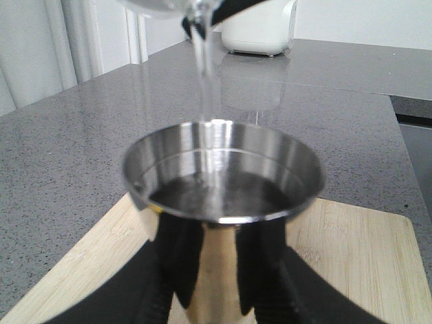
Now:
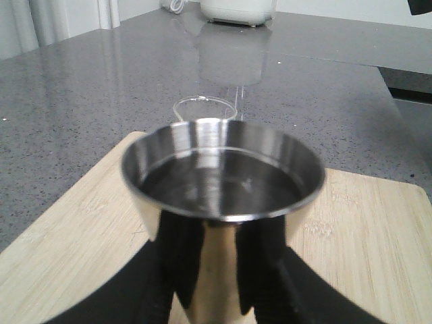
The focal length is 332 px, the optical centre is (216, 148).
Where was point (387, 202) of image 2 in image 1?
[374, 231]
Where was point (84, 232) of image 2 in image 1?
[114, 253]
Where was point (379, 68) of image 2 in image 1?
[390, 97]
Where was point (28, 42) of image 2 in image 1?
[68, 80]
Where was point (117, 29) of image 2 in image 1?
[145, 63]
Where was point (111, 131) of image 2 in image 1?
hidden
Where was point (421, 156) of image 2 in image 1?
[418, 186]
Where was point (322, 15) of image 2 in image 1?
[340, 41]
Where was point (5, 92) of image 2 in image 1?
[50, 127]
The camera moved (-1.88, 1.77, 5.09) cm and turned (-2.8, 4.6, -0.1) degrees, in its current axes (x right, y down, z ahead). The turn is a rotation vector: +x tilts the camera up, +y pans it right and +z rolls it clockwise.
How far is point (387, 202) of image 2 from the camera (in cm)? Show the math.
Match in image 1: (374, 231)
Lens distortion: small
With the camera's turn undone = (374, 231) rotated by (2.8, -4.6, 0.1) degrees = (341, 212)
Shift in x = 341 - 387 = -46 px
Pixels from centre = 341 - 216 = 125 px
Depth = (focal length * move right - pixels from centre * move ahead) / shift = (332 * (-1.88) - 125 * 5.09) / (-46) = (-624.16 - 636.25) / (-46) = -1260.41 / (-46) = 27.4 cm
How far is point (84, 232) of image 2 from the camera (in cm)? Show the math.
Match in image 1: (114, 253)
Lens distortion: small
With the camera's turn undone = (114, 253) rotated by (2.8, -4.6, 0.1) degrees = (86, 238)
Shift in y = 238 - 232 = 6 px, too small to triangulate
Depth by eye ≈ 22.2 cm
